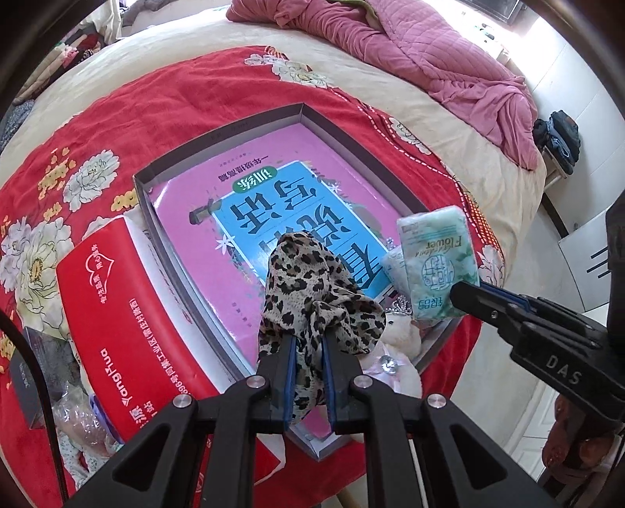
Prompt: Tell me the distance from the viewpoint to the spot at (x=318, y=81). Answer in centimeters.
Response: 33.8 centimeters.

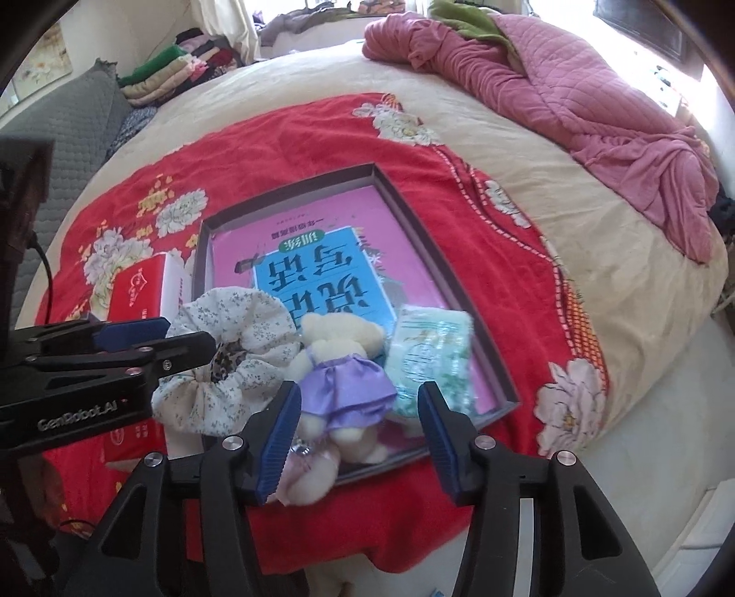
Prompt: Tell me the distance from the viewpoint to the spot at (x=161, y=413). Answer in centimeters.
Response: 12.5 centimeters.

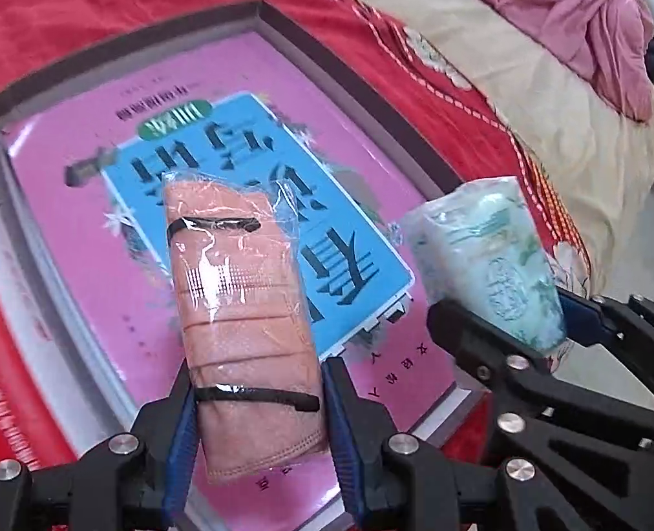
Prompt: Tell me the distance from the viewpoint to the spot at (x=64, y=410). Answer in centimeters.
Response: 9.5 centimeters.

